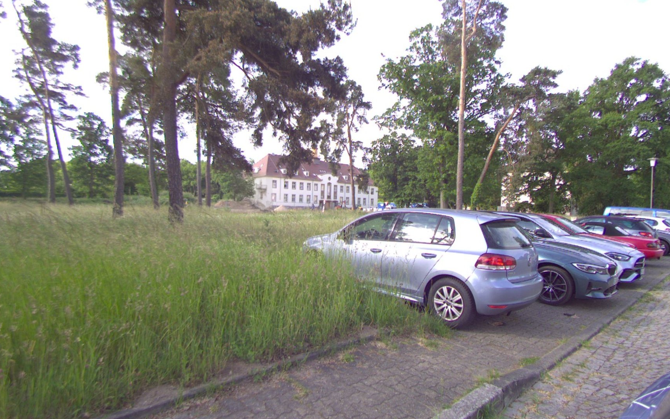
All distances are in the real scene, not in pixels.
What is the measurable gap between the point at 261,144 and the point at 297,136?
12.8 feet

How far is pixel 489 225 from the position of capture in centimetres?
485

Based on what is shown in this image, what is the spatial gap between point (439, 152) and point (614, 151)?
31162mm

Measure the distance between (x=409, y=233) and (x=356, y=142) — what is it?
59606 millimetres

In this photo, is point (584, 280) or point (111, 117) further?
point (111, 117)

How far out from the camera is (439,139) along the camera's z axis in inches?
2148

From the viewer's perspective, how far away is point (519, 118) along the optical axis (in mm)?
50993

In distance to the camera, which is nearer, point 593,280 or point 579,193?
point 593,280

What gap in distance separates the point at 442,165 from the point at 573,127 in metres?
21.6

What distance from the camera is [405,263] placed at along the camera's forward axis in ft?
17.4

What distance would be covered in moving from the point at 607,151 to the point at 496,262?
73267 mm

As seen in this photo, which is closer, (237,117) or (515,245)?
(515,245)

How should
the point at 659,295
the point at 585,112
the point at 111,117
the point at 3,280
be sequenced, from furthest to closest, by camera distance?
the point at 585,112, the point at 111,117, the point at 659,295, the point at 3,280

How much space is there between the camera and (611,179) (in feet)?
182

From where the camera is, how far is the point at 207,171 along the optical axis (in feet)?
157

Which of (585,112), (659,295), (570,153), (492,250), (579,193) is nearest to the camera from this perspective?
(492,250)

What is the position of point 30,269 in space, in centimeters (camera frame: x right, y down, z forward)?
(-248, 47, 314)

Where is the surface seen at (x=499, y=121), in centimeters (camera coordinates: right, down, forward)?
(2203, -1130, 5188)

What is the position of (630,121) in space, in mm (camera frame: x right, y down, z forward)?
(48963, -13960, 64096)

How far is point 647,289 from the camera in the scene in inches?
310

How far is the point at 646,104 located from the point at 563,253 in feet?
236

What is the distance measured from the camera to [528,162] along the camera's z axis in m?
51.0

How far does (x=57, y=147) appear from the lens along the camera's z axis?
36.4 metres
